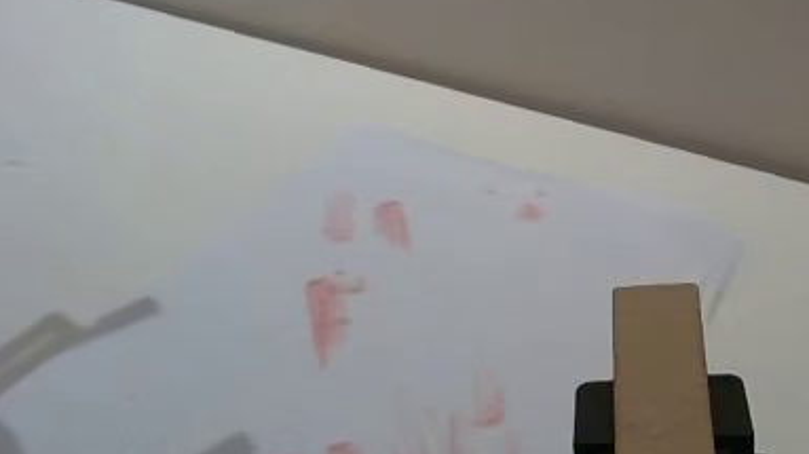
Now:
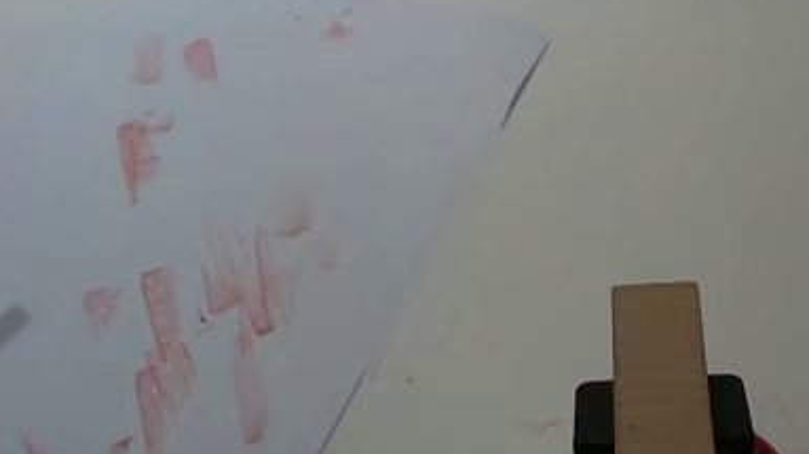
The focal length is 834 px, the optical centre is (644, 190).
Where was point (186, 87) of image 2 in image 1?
[379, 249]
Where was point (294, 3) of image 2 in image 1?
[486, 176]
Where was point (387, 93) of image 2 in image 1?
[582, 284]
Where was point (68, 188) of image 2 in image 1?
[257, 342]
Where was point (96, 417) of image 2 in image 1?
out of view
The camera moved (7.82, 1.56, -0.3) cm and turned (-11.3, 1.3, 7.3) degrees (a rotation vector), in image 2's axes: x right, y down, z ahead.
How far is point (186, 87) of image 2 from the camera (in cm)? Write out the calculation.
In image 1: (379, 249)
Lens distortion: small
With the camera's turn undone = (379, 249) rotated by (11.3, -1.3, -7.3) degrees = (357, 119)
Parallax in x = 357 - 186 = 171 px
Pixels from centre = 357 - 644 = -287 px
Depth = (focal length * move right - pixels from centre * move ahead) / parallax = (834 * 7.82 - (-287) * (-0.3)) / 171 = (6521.88 - 86.1) / 171 = 6435.78 / 171 = 37.6 cm
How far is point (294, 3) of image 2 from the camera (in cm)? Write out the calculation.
In image 1: (486, 176)
Lens distortion: small
With the camera's turn undone = (486, 176) rotated by (11.3, -1.3, -7.3) degrees = (452, 31)
Parallax in x = 452 - 294 = 158 px
Pixels from centre = 452 - 644 = -192 px
Depth = (focal length * move right - pixels from centre * move ahead) / parallax = (834 * 7.82 - (-192) * (-0.3)) / 158 = (6521.88 - 57.6) / 158 = 6464.28 / 158 = 40.9 cm
